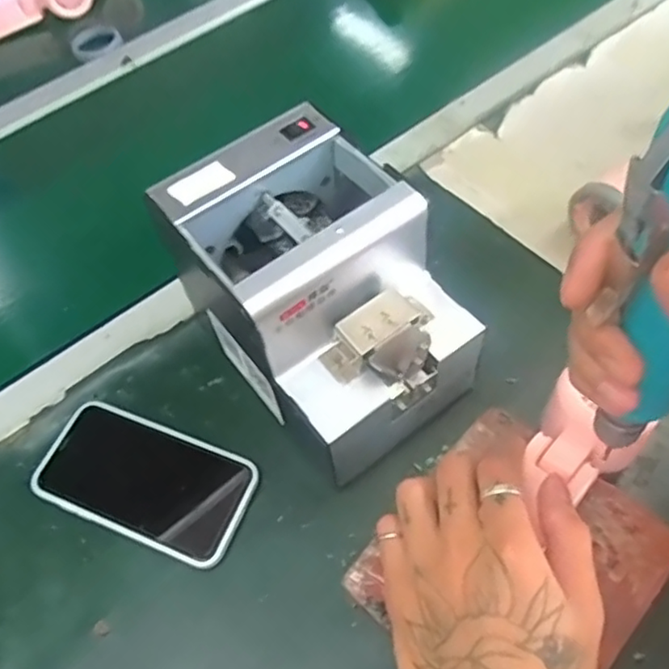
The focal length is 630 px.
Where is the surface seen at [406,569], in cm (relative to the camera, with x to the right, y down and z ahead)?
(3.6, 11.8, 31.8)

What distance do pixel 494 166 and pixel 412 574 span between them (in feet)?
1.271

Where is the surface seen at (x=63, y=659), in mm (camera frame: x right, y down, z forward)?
(-165, 198, 387)

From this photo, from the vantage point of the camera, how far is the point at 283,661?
0.371 meters

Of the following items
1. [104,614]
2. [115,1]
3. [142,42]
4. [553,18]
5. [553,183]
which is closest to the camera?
[104,614]

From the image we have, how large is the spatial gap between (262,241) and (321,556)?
0.209m

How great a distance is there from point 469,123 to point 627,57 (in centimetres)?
16.9

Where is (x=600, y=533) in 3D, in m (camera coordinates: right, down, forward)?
(0.149, 0.111, 0.354)

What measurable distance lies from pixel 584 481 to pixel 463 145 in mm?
346

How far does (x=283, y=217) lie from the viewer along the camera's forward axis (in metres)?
0.382

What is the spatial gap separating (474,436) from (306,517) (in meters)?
0.122

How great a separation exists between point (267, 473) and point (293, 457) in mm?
20

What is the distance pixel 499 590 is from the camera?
288mm

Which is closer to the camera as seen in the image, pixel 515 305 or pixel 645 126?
pixel 515 305

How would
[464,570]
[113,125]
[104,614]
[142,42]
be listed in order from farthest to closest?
[113,125]
[142,42]
[104,614]
[464,570]

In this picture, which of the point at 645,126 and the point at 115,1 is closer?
the point at 645,126

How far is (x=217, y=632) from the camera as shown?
381 millimetres

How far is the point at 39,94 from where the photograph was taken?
70.7cm

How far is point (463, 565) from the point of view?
0.983ft

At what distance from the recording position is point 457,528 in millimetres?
311

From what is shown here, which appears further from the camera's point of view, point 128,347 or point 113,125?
point 113,125

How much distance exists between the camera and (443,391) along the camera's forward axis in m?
0.417

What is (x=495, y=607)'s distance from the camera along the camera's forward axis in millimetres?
286
